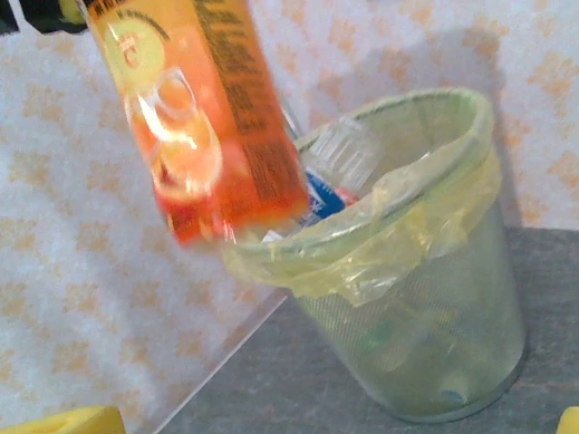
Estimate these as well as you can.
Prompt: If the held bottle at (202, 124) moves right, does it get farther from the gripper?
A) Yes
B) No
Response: B

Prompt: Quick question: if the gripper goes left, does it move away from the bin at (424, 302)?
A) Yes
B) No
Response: A

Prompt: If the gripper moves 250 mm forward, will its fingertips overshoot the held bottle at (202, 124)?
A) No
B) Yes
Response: B

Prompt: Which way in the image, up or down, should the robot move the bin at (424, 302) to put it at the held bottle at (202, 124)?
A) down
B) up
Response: B

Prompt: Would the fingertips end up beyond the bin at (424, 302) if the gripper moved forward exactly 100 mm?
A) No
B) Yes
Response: A

